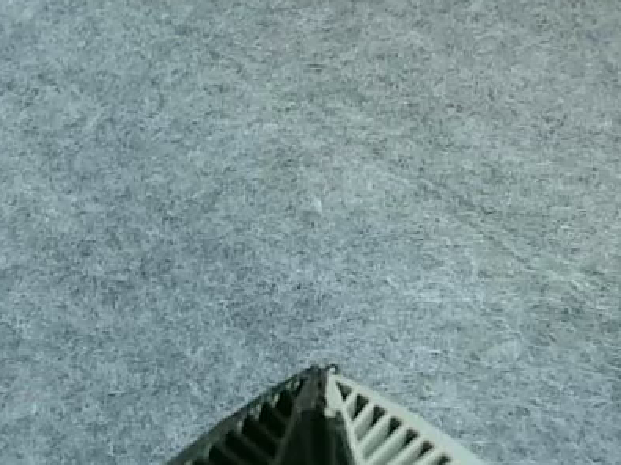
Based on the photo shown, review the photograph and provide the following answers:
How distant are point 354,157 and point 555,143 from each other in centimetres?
7.0

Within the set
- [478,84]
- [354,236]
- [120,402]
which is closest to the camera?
[120,402]

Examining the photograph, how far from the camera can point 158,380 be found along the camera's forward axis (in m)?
0.209

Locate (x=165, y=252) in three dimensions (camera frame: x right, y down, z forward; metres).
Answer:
(-0.046, 0.006, 0.230)

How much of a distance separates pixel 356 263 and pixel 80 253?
87mm

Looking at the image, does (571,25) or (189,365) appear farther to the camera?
(571,25)

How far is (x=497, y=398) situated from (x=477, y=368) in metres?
0.011

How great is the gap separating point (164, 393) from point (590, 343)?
5.02 inches

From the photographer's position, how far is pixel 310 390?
0.409 feet

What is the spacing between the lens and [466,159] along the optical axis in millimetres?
243

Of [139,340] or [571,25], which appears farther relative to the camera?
[571,25]

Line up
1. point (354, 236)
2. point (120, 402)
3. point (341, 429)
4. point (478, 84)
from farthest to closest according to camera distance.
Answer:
point (478, 84) > point (354, 236) > point (120, 402) > point (341, 429)

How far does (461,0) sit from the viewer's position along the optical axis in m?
0.281

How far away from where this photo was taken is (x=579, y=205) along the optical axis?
23.2 cm

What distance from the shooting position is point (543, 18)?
275 millimetres

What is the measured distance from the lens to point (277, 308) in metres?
0.218

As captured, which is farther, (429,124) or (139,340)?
(429,124)

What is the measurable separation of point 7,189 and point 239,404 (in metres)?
0.110

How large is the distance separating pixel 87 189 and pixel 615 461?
18.5 cm

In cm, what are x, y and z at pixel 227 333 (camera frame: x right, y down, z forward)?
(-2.5, 3.1, 21.5)

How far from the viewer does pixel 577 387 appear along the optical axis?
201 millimetres

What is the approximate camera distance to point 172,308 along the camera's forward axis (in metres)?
0.220

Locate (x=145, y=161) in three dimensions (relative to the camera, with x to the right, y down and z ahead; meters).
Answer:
(-0.056, -0.024, 0.248)
